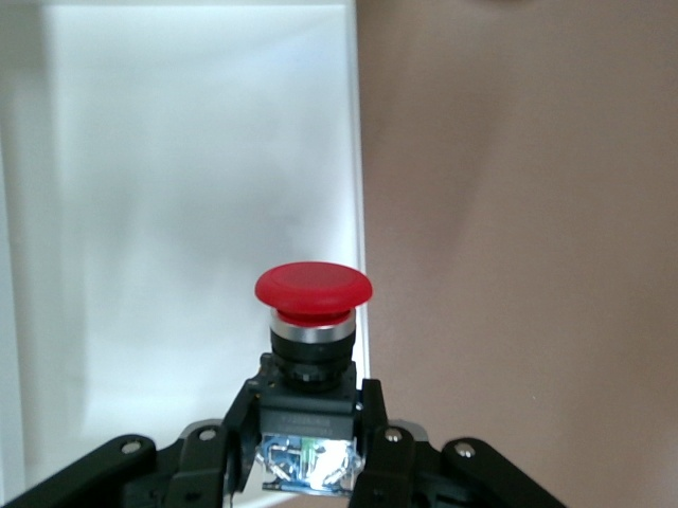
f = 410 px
width across the red button	4 centimeters
the red button depth value	13 centimeters
